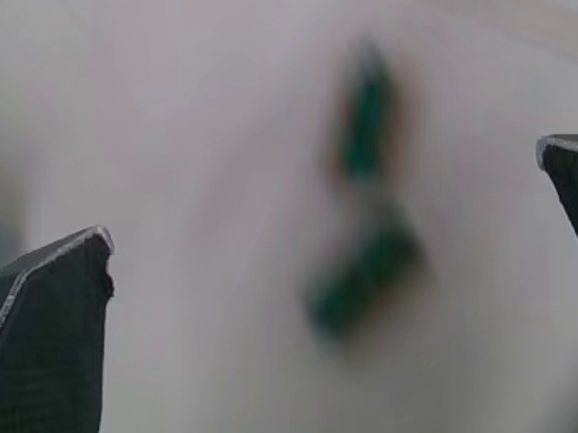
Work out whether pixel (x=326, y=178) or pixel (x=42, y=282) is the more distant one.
Pixel (x=326, y=178).
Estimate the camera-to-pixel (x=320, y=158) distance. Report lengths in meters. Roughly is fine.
0.23 m.
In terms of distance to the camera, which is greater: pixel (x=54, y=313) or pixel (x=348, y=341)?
Pixel (x=348, y=341).
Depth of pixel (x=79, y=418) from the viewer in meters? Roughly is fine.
0.08 m.
